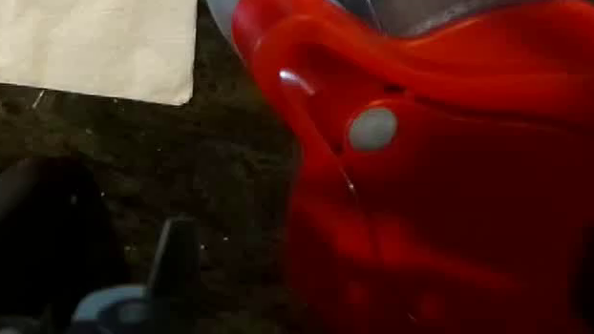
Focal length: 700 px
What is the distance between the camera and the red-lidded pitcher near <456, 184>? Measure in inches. That's 8.3 inches.
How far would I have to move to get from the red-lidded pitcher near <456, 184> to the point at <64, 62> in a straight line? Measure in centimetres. The distance is about 32.6 centimetres.
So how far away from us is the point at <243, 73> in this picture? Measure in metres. Roughly 0.463 metres from the viewpoint.
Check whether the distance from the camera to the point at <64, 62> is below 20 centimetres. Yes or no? No.
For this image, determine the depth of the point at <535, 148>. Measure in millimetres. 203 millimetres, roughly.
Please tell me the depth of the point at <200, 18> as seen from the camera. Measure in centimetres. The camera is 44.5 centimetres from the point at <200, 18>.
